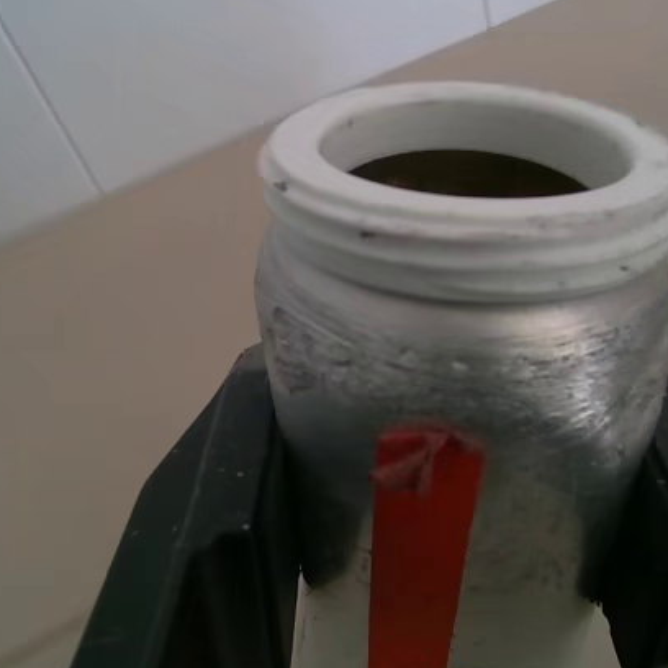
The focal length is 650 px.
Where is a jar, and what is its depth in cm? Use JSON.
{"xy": [464, 295], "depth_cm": 5.3}
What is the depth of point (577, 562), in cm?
6.7
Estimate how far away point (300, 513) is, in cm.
7.1
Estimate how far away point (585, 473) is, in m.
0.060
